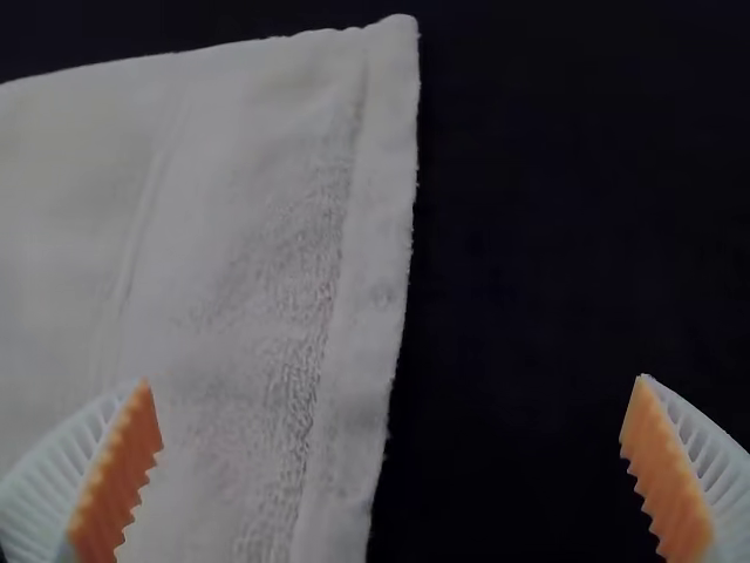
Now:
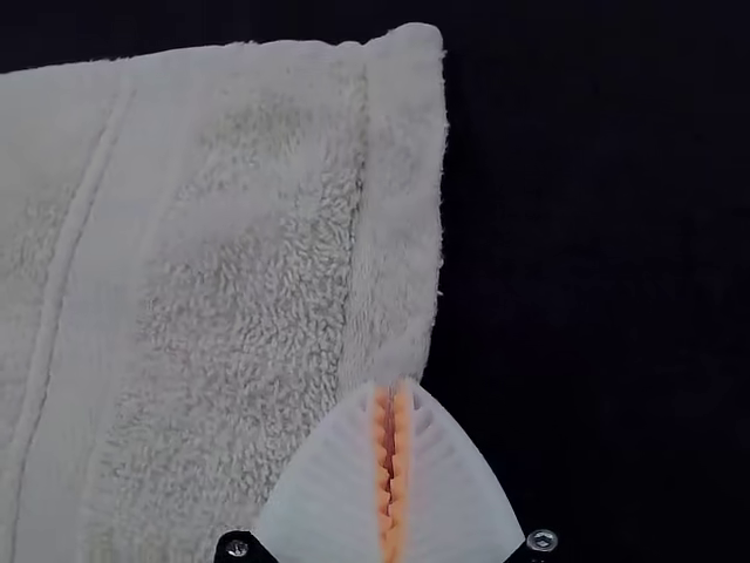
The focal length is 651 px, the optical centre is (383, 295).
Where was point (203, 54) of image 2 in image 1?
[238, 53]
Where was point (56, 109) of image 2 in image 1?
[124, 98]
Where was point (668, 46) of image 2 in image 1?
[589, 23]
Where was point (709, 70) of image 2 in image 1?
[623, 38]
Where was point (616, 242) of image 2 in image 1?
[542, 159]
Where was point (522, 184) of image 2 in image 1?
[472, 126]
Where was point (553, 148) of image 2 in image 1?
[496, 101]
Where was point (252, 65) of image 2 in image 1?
[277, 58]
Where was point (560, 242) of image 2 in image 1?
[501, 161]
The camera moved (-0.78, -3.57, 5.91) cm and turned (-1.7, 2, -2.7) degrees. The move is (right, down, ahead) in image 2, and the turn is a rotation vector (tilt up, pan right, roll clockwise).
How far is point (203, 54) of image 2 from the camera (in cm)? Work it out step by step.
Same point in image 1: (238, 53)
Lens distortion: too large to triangulate
Depth by eye ~ 17.9 cm
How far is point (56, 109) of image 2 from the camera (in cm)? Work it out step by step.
Same point in image 1: (124, 98)
Lens distortion: too large to triangulate
Depth by eye ~ 17.8 cm
